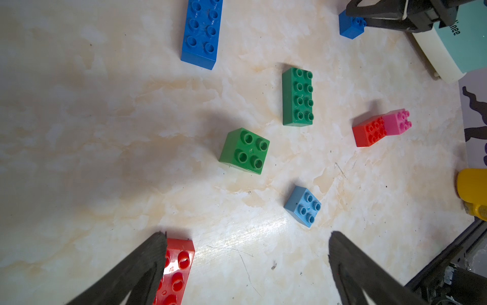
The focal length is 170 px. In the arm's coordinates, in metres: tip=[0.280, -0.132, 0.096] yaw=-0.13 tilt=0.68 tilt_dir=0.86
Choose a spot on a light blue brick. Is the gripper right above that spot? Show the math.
Light blue brick: pixel (303, 206)
Going straight down, the gripper lands at: (210, 208)
Offset right in the picture ≈ 0.103 m
Offset up in the picture ≈ -0.004 m
Picture right, in the arm's axes = (cos(yaw), sin(yaw)) = (cos(-0.13), sin(-0.13)) = (0.992, -0.130)
Picture up, in the arm's axes = (-sin(yaw), cos(yaw)) = (0.130, 0.992)
Move = offset right × picture right + offset up × picture up = 0.103 × (0.992, -0.130) + (-0.004) × (0.130, 0.992) = (0.102, -0.017) m
Goal = tip + move = (0.280, -0.132) + (0.102, -0.017) = (0.382, -0.149) m
Length of the move = √(0.102² + (-0.017)²) = 0.103 m
Lined up (within 0.02 m)? 0.103 ≥ 0.02, so no
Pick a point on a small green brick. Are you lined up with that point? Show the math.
Small green brick: pixel (246, 147)
Going straight down, the gripper lands at: (210, 208)
Offset right in the picture ≈ 0.022 m
Offset up in the picture ≈ 0.055 m
Picture right, in the arm's axes = (cos(yaw), sin(yaw)) = (cos(-0.13), sin(-0.13)) = (0.992, -0.130)
Picture up, in the arm's axes = (-sin(yaw), cos(yaw)) = (0.130, 0.992)
Move = offset right × picture right + offset up × picture up = 0.022 × (0.992, -0.130) + 0.055 × (0.130, 0.992) = (0.029, 0.052) m
Goal = tip + move = (0.280, -0.132) + (0.029, 0.052) = (0.309, -0.080) m
Length of the move = √(0.029² + 0.052²) = 0.060 m
Lined up (within 0.02 m)? 0.060 ≥ 0.02, so no
